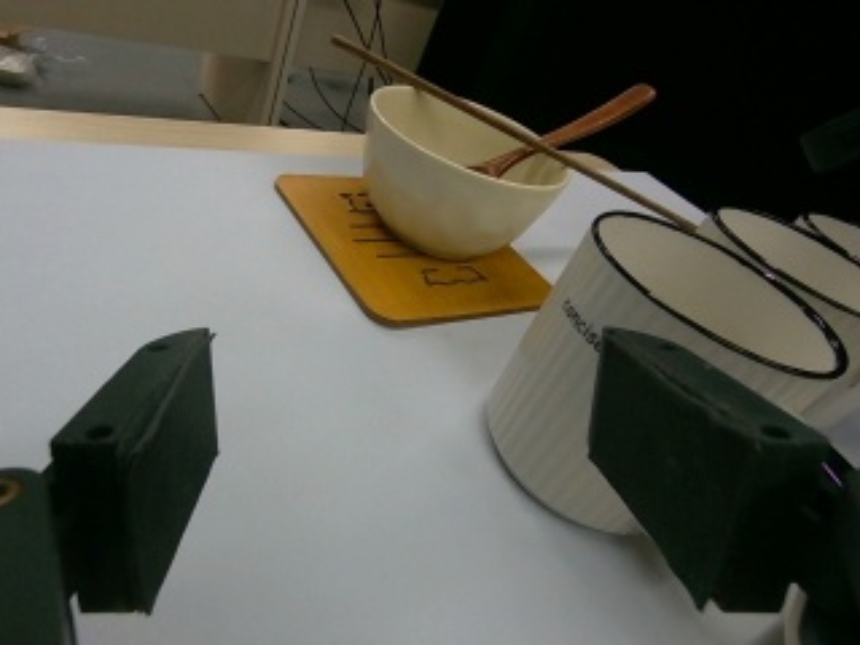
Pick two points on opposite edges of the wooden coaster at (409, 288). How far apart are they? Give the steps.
Actual span ≈ 13.0 cm
Opposite edges: (294, 214), (505, 314)
Span in pixels = √((505 - 294)² + (314 - 214)²) = 233 px
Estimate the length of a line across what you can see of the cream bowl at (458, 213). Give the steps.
Actual span ≈ 9.9 cm
Opposite edges: (366, 141), (528, 226)
Span in pixels = √((528 - 366)² + (226 - 141)²) = 183 px
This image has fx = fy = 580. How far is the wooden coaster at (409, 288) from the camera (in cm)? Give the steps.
Depth = focal length · actual span / span in pixels = 580 · 13.0 / 233 = 32.4 cm
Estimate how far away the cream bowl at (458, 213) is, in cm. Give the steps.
Depth = focal length · actual span / span in pixels = 580 · 9.9 / 183 = 31.4 cm
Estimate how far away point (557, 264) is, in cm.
39.5
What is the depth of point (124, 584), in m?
0.065
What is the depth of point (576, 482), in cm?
21.1
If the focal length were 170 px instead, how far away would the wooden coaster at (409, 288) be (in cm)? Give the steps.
Depth = focal length · actual span / span in pixels = 170 · 13.0 / 233 = 9.5 cm
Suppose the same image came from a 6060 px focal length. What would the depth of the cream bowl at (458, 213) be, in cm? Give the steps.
Depth = focal length · actual span / span in pixels = 6060 · 9.9 / 183 = 327.8 cm
